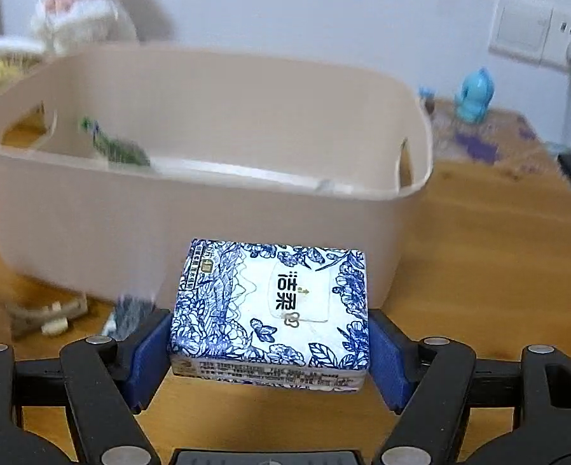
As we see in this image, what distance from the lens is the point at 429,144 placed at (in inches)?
10.07

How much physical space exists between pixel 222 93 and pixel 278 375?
0.31 m

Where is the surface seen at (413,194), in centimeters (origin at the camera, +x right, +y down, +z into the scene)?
(6.0, -1.7, 21.9)

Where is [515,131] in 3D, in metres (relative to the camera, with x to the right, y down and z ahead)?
(0.315, -0.134, 0.588)

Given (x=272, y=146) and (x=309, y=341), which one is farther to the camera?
(x=272, y=146)

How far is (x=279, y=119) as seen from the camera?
39.7 cm

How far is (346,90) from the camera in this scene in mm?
374

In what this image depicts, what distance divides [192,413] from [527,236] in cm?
32.5

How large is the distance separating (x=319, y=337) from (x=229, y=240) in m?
0.12

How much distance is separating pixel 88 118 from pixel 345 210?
295mm

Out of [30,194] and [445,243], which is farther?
[445,243]

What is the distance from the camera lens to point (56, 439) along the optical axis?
0.22 metres

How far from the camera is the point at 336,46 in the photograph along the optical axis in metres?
0.63

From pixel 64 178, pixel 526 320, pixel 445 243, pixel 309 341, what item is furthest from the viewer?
pixel 445 243

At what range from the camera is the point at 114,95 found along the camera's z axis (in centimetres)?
40.1

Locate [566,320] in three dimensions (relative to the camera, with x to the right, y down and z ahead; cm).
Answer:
(21.5, 6.9, 31.5)

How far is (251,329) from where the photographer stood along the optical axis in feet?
0.41

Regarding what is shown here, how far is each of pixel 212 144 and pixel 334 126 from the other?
11.1 cm

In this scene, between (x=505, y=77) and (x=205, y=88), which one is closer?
(x=205, y=88)

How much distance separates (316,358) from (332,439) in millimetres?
141

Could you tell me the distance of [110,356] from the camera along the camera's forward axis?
3.78 inches

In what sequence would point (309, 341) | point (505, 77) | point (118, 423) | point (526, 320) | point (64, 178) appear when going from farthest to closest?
1. point (505, 77)
2. point (526, 320)
3. point (64, 178)
4. point (309, 341)
5. point (118, 423)

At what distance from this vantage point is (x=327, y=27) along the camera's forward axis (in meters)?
0.62
